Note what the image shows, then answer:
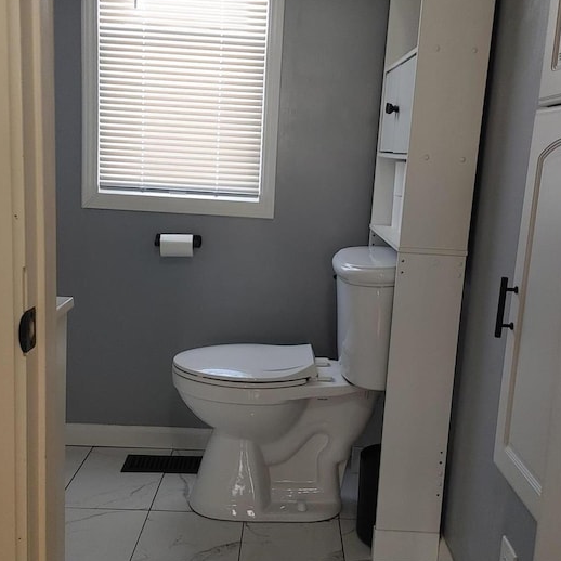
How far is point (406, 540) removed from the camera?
214 centimetres

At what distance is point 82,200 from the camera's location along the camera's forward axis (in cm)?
269

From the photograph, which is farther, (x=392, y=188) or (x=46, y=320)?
(x=392, y=188)

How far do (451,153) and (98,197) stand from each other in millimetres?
1407

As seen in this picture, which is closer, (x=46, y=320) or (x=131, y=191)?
(x=46, y=320)

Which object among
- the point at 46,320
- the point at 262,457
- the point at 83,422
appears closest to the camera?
the point at 46,320

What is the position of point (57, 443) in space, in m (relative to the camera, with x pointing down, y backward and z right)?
(0.31, -1.34, -0.43)

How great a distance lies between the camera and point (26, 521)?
1018 millimetres

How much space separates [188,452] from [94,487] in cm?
44

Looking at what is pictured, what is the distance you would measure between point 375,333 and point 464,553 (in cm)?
68

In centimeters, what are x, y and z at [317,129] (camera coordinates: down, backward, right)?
(-58, -264, 14)

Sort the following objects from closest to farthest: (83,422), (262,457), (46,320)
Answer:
(46,320), (262,457), (83,422)

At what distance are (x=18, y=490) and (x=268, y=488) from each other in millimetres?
1528

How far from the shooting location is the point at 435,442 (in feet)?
6.85

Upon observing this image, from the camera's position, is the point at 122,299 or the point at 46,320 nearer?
the point at 46,320

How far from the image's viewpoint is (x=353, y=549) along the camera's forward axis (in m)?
2.22

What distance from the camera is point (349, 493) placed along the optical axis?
8.52 ft

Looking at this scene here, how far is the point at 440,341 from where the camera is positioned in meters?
2.04

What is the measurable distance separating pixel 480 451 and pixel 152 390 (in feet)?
4.79

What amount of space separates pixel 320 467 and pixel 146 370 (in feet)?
2.73

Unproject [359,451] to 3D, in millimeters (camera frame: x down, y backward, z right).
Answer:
(706, -2846, 325)

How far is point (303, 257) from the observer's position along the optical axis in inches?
107

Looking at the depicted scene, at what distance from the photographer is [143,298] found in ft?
9.07
